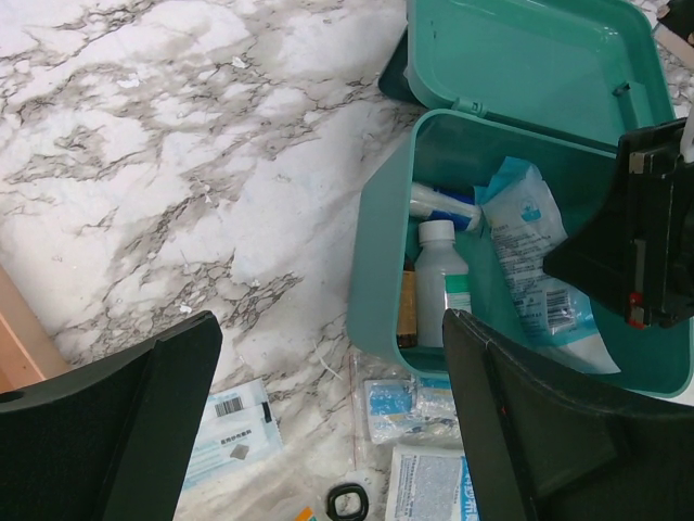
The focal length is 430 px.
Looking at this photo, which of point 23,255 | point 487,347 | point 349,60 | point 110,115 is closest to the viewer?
point 487,347

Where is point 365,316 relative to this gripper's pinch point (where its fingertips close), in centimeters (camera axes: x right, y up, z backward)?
(1.7, -1.5, -13.2)

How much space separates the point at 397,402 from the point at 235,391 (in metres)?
0.127

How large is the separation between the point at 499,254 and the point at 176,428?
29.7 cm

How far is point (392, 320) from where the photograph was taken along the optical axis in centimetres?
22.8

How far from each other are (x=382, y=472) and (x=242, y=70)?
1.148ft

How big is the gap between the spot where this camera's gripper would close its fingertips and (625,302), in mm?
171

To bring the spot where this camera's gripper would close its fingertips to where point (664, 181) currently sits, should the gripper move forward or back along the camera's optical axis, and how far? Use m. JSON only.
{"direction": "forward", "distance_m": 0.038}

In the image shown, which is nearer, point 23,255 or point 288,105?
point 23,255

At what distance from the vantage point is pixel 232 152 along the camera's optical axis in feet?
1.118

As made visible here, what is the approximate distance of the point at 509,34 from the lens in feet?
1.083

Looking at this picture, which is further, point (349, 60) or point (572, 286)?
point (349, 60)

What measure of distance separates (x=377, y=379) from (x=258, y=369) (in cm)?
9.6

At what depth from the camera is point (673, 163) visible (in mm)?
186

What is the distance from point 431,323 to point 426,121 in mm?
151

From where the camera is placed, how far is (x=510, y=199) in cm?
32.0

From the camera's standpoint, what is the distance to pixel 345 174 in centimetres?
36.3

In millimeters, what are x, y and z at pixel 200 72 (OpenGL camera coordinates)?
(-122, 157, -341)

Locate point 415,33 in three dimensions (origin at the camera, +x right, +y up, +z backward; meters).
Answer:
(0.044, 0.157, -0.284)

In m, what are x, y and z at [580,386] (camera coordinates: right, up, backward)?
(0.044, -0.023, -0.080)

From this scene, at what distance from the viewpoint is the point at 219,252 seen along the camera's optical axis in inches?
12.98

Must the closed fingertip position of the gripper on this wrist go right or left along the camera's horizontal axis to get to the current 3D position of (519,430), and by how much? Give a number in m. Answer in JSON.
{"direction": "right", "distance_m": 0.041}

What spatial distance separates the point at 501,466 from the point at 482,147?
238mm

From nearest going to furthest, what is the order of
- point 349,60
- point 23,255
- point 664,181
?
point 664,181 < point 23,255 < point 349,60

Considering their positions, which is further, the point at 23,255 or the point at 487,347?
the point at 23,255

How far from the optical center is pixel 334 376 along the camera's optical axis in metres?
0.343

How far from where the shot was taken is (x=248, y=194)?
0.340 m
